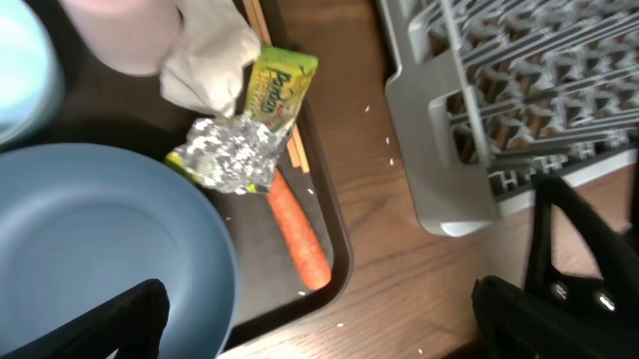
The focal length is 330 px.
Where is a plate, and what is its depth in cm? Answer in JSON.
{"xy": [110, 223], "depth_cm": 25.3}
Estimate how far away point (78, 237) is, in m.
0.247
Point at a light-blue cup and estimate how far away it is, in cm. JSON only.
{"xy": [32, 83], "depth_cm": 23.9}
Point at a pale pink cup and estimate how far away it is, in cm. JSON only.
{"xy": [127, 28], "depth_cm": 20.7}
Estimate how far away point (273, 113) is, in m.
0.272
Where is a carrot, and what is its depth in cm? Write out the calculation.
Location: (301, 238)
Opposite edges: (283, 236), (310, 224)
Apparent size = sqrt((310 - 283)^2 + (236 - 224)^2) = 30 px
Actual size: about 2.5 cm
Depth = focal length * actual size / apparent size = 330 * 2.5 / 30 = 27.5 cm
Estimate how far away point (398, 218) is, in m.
0.341
